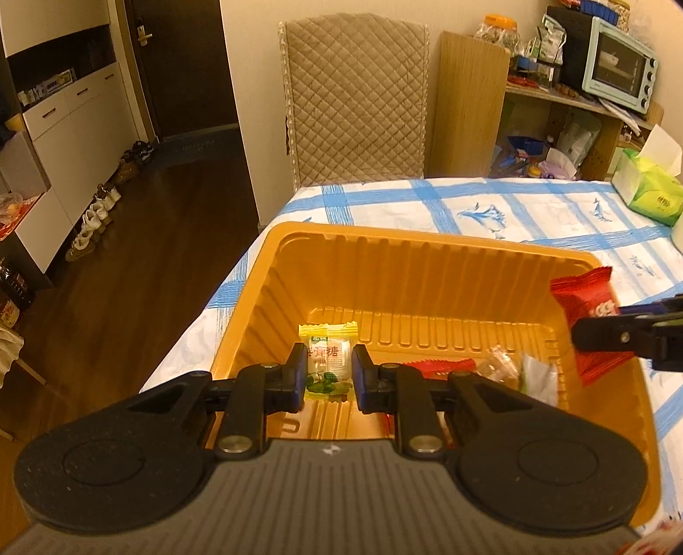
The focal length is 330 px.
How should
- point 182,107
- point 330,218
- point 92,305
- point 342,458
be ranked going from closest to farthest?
1. point 342,458
2. point 330,218
3. point 92,305
4. point 182,107

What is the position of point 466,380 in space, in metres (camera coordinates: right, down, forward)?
(0.039, 0.032, 0.093)

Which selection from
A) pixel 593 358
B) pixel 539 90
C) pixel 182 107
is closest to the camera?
pixel 593 358

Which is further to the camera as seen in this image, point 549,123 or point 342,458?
point 549,123

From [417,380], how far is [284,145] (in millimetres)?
1177

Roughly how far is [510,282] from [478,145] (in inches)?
31.47

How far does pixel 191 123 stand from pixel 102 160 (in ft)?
3.042

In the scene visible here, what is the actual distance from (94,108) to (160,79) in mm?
744

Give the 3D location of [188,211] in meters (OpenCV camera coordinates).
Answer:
(-0.859, -0.367, 1.658)

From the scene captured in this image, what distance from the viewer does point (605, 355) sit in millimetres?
135

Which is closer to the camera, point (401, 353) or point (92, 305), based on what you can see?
point (401, 353)

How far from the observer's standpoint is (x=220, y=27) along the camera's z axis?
1794 mm

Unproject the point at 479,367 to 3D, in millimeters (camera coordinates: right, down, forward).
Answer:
(99, 65, 212)

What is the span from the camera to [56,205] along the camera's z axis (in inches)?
50.79

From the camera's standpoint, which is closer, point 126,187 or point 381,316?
point 381,316

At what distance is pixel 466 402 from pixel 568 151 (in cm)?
133.9

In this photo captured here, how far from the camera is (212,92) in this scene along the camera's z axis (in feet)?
7.205

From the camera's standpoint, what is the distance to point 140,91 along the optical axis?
2.010 metres

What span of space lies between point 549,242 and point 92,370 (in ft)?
4.857

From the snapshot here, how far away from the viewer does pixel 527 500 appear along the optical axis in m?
0.039

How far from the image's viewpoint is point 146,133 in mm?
2242

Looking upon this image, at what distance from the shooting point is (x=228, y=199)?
1721 mm

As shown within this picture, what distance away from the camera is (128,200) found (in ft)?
5.917
